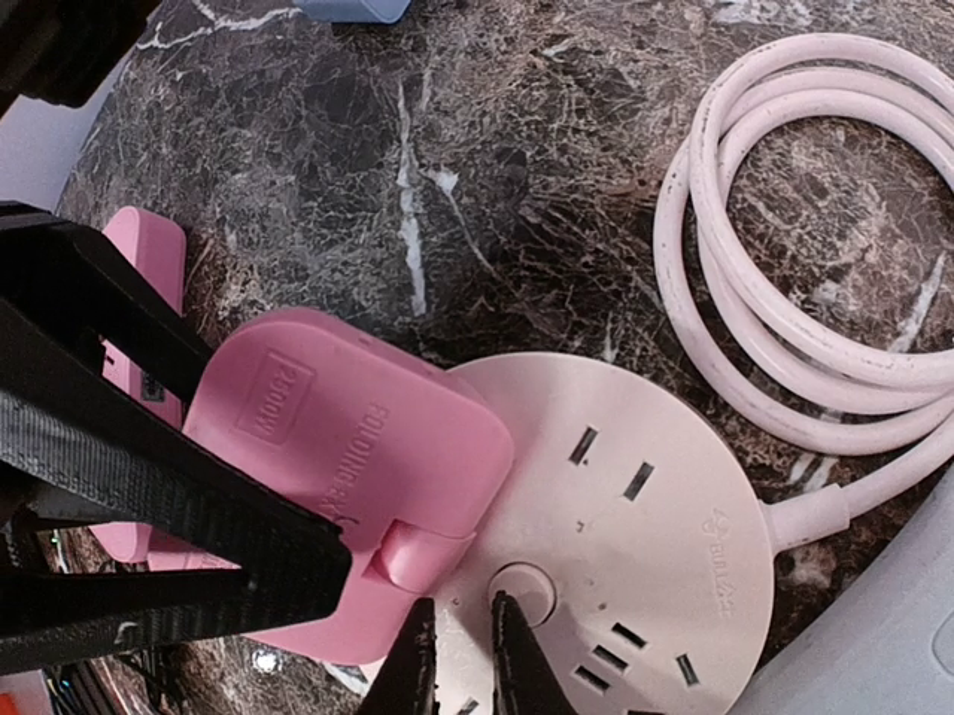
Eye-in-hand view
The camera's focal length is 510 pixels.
In the camera's image, would moving the round pale-pink socket @ <626, 522> straight to the right head it toward the flat pink plug @ <351, 477>?
Answer:
No
If the round pale-pink socket @ <626, 522> and the flat pink plug @ <351, 477> were packed in a box in reverse order from how the photo shows them, which side would the flat pink plug @ <351, 477> be on, right or left?
Answer:
Right
